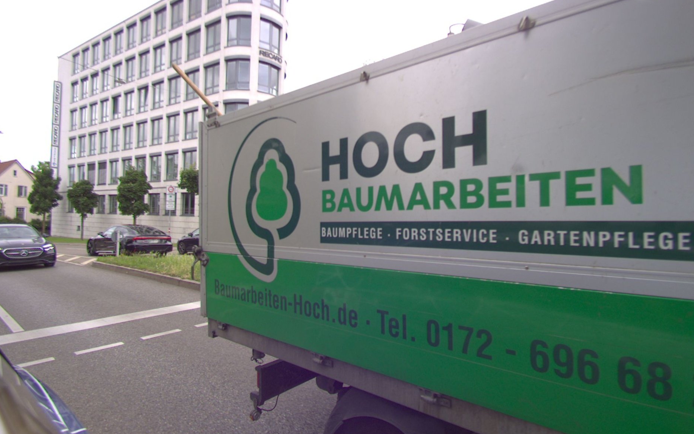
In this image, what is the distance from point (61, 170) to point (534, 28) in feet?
194

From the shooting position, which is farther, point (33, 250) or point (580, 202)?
point (33, 250)

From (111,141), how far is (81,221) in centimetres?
885

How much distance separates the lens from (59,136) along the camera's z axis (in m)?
47.6

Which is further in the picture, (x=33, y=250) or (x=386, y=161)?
(x=33, y=250)

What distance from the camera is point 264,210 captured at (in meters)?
2.14

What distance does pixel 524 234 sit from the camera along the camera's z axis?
120 centimetres

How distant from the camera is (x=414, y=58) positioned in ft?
4.38

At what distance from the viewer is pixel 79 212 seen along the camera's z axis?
124 feet

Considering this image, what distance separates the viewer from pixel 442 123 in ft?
4.27

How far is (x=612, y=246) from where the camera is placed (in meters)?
1.11

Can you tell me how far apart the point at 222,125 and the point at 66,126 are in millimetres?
58218

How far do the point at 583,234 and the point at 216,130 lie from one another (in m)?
1.77

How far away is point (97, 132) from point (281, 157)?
1955 inches

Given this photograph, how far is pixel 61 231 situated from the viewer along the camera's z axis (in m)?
46.6

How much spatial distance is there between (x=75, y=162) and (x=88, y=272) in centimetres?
4313

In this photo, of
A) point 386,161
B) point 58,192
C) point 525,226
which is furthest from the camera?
point 58,192

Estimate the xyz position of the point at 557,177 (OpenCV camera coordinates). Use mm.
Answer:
(627, -116, 1115)

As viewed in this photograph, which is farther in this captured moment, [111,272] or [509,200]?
[111,272]

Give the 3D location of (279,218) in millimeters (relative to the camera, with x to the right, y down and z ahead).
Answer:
(-386, 6, 2107)

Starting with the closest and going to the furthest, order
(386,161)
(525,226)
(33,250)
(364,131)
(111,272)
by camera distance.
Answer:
(525,226)
(364,131)
(386,161)
(111,272)
(33,250)

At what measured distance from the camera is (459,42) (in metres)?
1.26

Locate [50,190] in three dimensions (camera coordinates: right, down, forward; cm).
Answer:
(-3525, -301, 4376)
